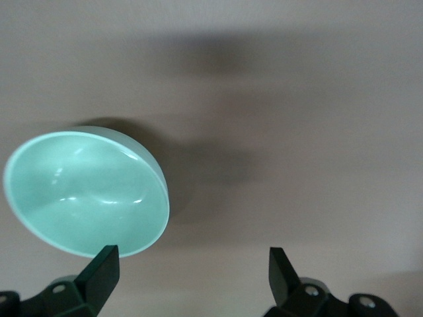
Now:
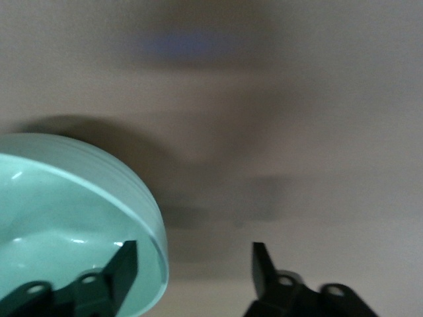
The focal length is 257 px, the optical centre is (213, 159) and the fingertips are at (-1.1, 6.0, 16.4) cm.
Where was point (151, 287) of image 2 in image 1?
[156, 226]
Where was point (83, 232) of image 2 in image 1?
[112, 196]
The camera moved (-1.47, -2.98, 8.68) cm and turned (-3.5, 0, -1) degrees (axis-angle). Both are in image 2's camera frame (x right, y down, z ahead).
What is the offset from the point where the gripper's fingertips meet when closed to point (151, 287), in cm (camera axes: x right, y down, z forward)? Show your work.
Same point in image 1: (156, 226)
Lens distortion: small
With the camera's turn undone = (156, 226) rotated by (3.5, 0, 1) degrees = (156, 208)
Shift in y = 208 - 287 = -79 px
Pixels from centre = 208 - 159 = 49 px
Depth = (focal length * move down - pixels from centre * move ahead) / shift = (257 * (-2.98) - 49 * 8.68) / (-79) = (-765.86 - 425.32) / (-79) = -1191.18 / (-79) = 15.1 cm
Right of the camera = (x - centre x) * depth / focal length = (151 - 213) * 15.1 / 257 = -3.6 cm
Down from the camera = (y - centre y) * depth / focal length = (287 - 159) * 15.1 / 257 = 7.5 cm
From the fingertips = (right, down, depth) - fingertips = (-3.6, 7.5, 15.1) - (-1.1, 6.0, 16.4) = (-2.5, 1.5, -1.3) cm
Would the fingertips close on that exact spot? maybe
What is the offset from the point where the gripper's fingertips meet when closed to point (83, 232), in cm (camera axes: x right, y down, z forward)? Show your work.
Same point in image 1: (112, 196)
Lens distortion: small
With the camera's turn undone = (112, 196) rotated by (3.5, 0, 1) degrees = (112, 178)
Shift in y = 178 - 232 = -54 px
Pixels from centre = 178 - 159 = 19 px
Depth = (focal length * move down - pixels from centre * move ahead) / shift = (257 * (-2.98) - 19 * 8.68) / (-54) = (-765.86 - 164.92) / (-54) = -930.78 / (-54) = 17.2 cm
Right of the camera = (x - centre x) * depth / focal length = (83 - 213) * 17.2 / 257 = -8.7 cm
Down from the camera = (y - centre y) * depth / focal length = (232 - 159) * 17.2 / 257 = 4.9 cm
From the fingertips = (right, down, depth) - fingertips = (-8.7, 4.9, 17.2) - (-1.1, 6.0, 16.4) = (-7.6, -1.1, 0.8) cm
Would the fingertips close on that exact spot? no
